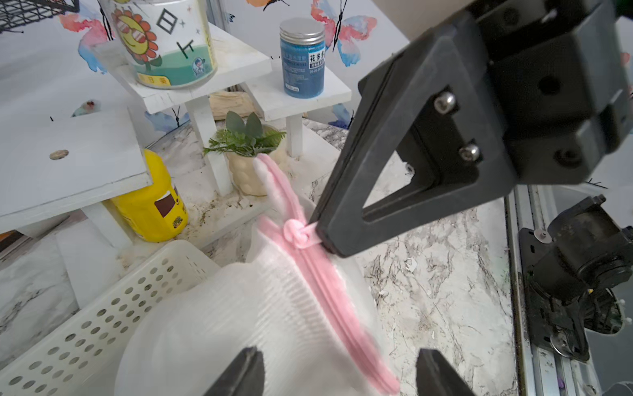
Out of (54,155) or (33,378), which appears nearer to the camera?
(33,378)

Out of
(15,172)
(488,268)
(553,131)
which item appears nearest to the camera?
(553,131)

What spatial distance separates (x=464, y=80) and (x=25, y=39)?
584 millimetres

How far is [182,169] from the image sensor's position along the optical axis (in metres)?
0.55

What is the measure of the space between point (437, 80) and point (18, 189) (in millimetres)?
386

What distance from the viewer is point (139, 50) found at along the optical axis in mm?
263

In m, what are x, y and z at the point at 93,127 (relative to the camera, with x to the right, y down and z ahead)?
(-0.271, -0.080, 0.362)

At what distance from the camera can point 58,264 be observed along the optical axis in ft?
1.36

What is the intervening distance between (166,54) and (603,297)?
63.6cm

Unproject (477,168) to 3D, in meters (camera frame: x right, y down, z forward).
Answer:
(0.058, -0.010, 0.093)

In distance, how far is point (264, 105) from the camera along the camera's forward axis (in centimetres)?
41.1

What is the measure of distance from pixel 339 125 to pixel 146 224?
49.9 cm

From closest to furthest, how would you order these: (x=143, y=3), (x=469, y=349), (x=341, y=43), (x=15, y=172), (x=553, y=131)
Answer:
(x=553, y=131) < (x=143, y=3) < (x=15, y=172) < (x=469, y=349) < (x=341, y=43)

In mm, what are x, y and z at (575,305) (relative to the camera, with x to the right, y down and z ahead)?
(383, 149, 367)

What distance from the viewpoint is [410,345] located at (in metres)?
0.35

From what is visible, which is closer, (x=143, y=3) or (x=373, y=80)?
(x=373, y=80)

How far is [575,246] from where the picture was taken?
1.056 feet

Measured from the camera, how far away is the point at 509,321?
37.0cm

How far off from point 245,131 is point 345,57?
317mm

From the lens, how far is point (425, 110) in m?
0.10

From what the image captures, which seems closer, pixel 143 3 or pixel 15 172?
pixel 143 3

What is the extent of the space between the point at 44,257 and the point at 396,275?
51.4cm

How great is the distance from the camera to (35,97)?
44.8cm
